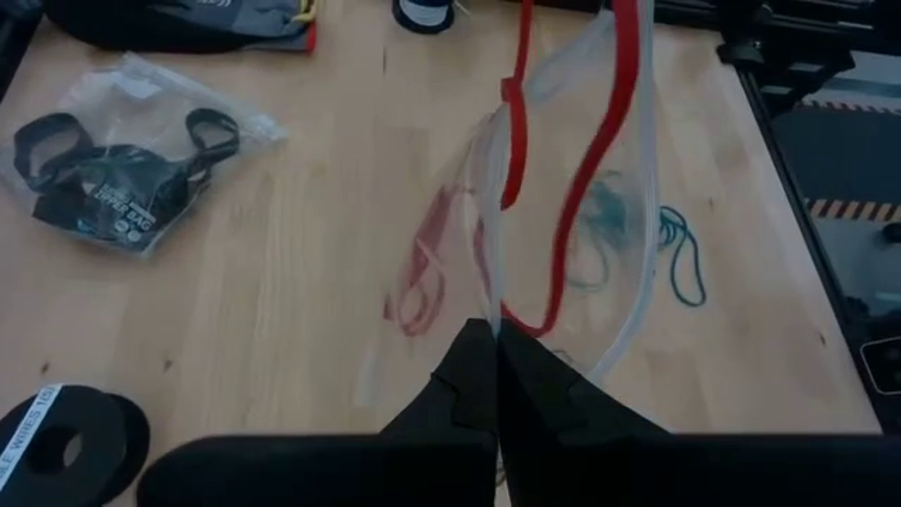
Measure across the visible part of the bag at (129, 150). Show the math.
Real size: about 16.0 cm
Opposite edges: (46, 223), (204, 86)
Apparent size = sqrt((204 - 46)^2 + (223 - 86)^2) = 209 px
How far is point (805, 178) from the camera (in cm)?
144.9
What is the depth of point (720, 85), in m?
0.526
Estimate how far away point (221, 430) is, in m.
0.291
